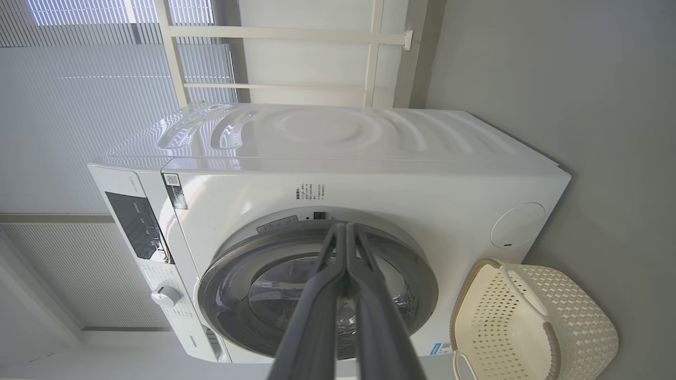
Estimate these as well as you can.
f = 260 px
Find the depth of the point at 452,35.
0.821 meters

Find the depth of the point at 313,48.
1.052 meters

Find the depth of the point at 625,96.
0.332 meters

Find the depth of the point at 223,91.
1.125 meters

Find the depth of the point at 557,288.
0.387 meters

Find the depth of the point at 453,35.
0.814 meters

